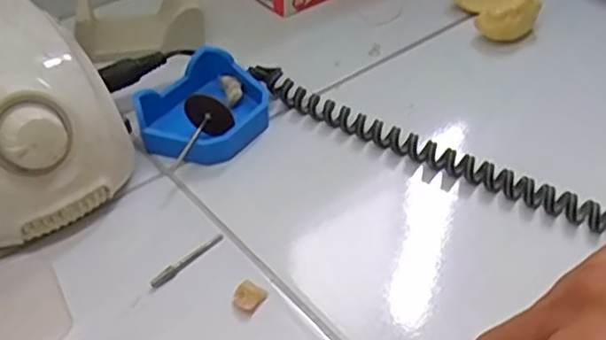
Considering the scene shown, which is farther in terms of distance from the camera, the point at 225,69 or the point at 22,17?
the point at 225,69

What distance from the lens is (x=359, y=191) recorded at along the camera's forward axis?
1.259 ft

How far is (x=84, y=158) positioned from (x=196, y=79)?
10.7cm

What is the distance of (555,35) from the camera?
0.535 metres

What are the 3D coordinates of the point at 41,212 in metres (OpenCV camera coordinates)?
(-0.126, 0.021, 0.310)

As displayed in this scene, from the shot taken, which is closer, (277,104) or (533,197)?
(533,197)

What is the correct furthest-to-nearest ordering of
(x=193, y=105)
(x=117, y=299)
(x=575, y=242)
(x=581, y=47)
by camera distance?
(x=581, y=47) → (x=193, y=105) → (x=575, y=242) → (x=117, y=299)

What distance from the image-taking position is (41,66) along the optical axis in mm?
312

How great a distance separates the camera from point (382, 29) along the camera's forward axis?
47.0 cm

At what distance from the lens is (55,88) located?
1.021 feet

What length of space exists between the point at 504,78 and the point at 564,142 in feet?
0.258

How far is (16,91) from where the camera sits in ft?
0.977

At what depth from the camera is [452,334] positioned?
0.361 metres

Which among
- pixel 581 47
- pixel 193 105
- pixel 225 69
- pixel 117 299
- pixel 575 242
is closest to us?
pixel 117 299

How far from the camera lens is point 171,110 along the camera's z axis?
0.386 meters

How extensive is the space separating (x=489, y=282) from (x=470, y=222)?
0.034 meters

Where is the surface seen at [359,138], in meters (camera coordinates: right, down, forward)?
(0.033, -0.019, 0.380)

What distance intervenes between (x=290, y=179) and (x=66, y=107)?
0.452 ft

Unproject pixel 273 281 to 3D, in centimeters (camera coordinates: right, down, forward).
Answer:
(-1.4, 5.3, 31.0)

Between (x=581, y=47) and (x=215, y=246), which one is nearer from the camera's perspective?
(x=215, y=246)

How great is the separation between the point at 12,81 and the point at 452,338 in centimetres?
26.5

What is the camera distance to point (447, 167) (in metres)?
0.358

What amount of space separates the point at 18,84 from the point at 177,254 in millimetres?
110
